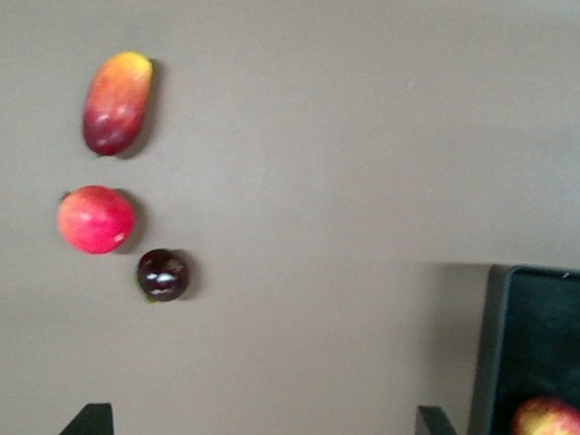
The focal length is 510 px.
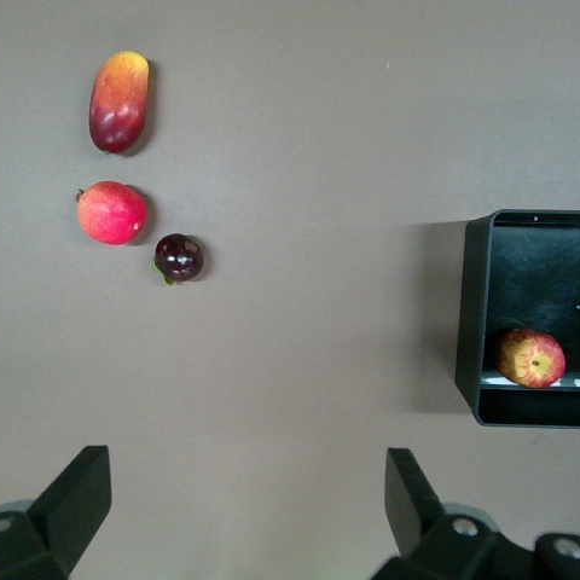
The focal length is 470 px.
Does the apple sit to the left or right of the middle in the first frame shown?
right
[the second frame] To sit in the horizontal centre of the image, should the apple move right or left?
left
